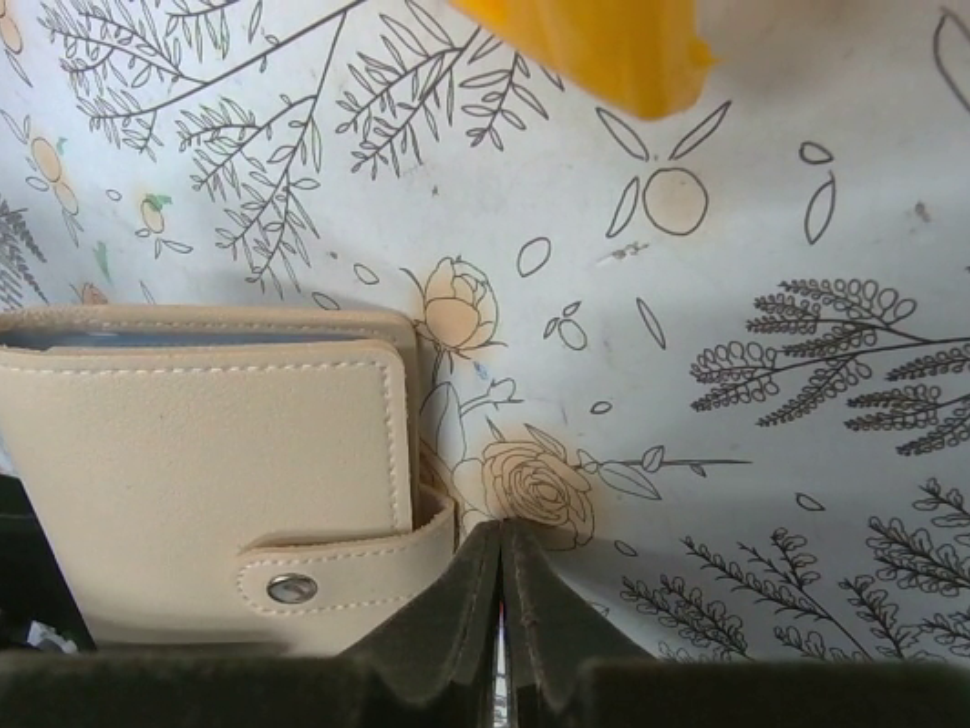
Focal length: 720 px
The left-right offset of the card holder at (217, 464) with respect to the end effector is 2.0 in left.
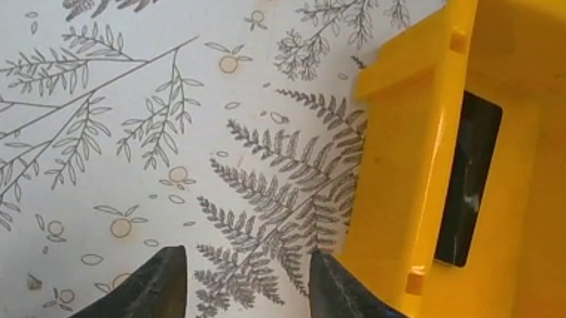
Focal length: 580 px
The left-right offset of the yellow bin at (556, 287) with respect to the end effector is 5.8 in right.
